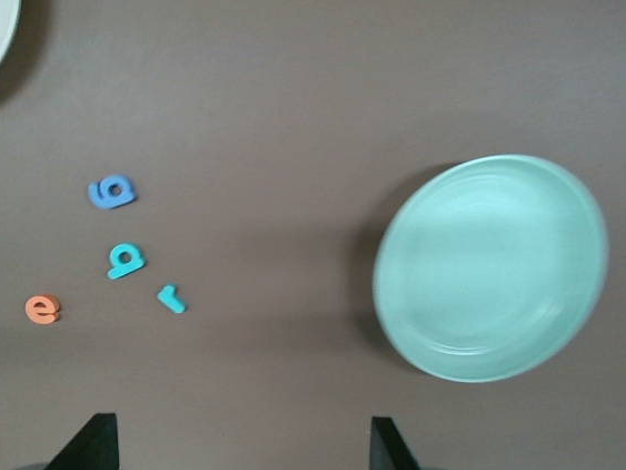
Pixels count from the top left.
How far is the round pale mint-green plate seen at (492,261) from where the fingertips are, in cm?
roughly 30.2 centimetres
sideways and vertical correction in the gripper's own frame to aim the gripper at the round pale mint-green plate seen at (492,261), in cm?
20.3 centimetres right and 4.1 centimetres up
